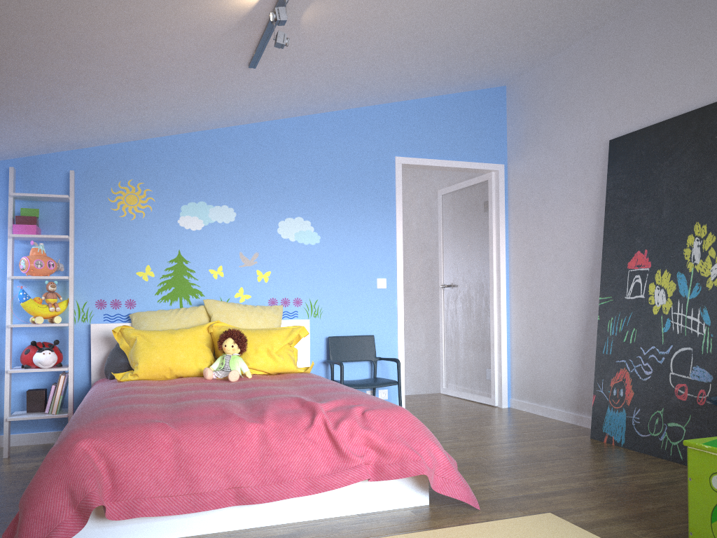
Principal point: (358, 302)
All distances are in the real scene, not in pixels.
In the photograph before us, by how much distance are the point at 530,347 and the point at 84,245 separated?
3.52 metres

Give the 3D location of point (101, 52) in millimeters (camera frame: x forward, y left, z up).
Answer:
(2825, 1172, 1140)

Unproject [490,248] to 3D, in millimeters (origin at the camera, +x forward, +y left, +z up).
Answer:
(5501, -1171, 486)

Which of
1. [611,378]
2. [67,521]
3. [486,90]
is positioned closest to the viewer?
[67,521]

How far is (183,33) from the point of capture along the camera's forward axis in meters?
2.82

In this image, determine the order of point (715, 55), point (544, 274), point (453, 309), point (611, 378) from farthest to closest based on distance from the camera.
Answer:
1. point (453, 309)
2. point (544, 274)
3. point (611, 378)
4. point (715, 55)

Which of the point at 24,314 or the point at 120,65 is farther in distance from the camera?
the point at 24,314

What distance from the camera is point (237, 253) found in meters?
4.66

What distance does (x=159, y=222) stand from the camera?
4473 millimetres

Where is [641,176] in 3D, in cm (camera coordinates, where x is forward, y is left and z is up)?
(392, -179, 80)

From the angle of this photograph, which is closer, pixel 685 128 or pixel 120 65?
pixel 120 65

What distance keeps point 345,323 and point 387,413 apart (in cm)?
216

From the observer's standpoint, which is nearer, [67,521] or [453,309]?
[67,521]

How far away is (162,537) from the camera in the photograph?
7.97 ft

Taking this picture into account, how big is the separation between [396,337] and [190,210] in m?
1.89

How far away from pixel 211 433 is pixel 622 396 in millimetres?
2648

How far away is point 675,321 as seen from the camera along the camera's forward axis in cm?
357

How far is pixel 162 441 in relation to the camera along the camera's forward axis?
2466 millimetres

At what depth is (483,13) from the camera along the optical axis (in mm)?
3487

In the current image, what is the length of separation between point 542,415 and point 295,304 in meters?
2.17

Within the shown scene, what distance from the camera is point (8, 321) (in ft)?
12.9

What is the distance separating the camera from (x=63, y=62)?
2.83m

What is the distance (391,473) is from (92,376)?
2547mm
